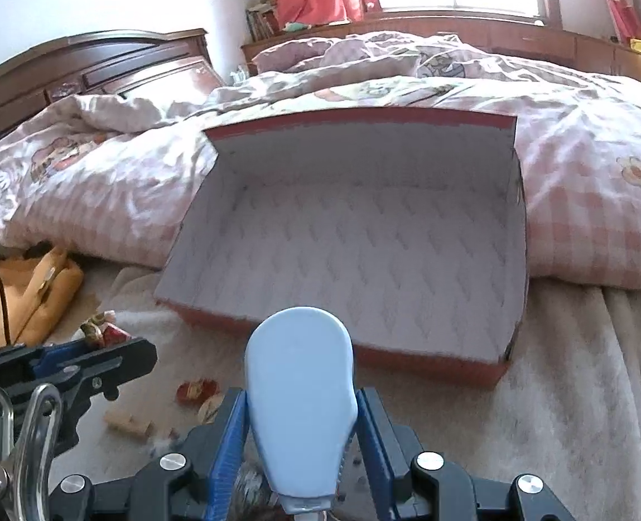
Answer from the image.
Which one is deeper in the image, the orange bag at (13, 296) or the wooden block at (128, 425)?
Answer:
the orange bag
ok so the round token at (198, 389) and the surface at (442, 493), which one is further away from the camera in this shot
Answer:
the round token at (198, 389)
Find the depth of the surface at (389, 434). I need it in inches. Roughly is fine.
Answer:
3 inches
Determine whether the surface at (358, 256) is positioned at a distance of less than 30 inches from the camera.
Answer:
yes
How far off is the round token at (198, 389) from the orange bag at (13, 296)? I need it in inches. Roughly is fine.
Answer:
17 inches
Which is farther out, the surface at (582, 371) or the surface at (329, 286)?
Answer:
the surface at (329, 286)
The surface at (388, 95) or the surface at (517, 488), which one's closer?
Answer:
the surface at (517, 488)
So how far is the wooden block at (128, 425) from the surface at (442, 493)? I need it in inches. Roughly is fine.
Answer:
9 inches
